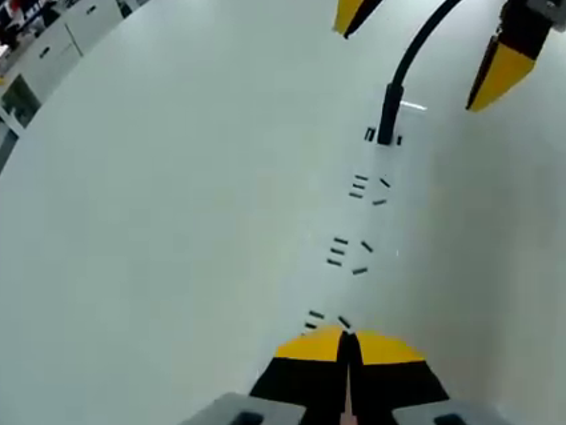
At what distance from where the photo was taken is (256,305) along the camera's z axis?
0.479 feet

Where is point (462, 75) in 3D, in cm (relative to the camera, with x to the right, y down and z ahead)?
(15.6, -12.3, 19.2)

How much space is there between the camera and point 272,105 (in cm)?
20.7

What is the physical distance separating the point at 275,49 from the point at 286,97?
78mm

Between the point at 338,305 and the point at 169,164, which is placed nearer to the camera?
the point at 338,305

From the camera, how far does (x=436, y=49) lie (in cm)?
21.2

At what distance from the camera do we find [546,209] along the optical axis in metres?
0.13

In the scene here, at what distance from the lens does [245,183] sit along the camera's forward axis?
7.08 inches

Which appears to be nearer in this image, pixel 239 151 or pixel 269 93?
pixel 239 151

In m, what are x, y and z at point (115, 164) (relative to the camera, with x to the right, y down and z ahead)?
(-0.152, -0.038, 0.217)

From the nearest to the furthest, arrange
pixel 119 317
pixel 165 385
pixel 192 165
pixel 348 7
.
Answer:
pixel 348 7 < pixel 165 385 < pixel 119 317 < pixel 192 165

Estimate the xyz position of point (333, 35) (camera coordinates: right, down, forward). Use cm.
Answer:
(4.4, -17.9, 24.2)

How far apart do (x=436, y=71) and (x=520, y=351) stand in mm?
229

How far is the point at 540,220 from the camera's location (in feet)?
0.42

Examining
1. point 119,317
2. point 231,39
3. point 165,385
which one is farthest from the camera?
point 231,39

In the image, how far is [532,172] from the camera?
0.14 m

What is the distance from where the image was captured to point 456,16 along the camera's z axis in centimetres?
24.3

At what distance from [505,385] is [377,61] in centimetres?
26.4

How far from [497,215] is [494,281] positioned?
4.3 centimetres

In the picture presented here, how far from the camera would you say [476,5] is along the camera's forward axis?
0.26 metres

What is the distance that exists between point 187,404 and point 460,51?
0.37 m

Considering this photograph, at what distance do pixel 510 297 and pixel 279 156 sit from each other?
17.0 centimetres

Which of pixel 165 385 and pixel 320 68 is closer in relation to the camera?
pixel 165 385
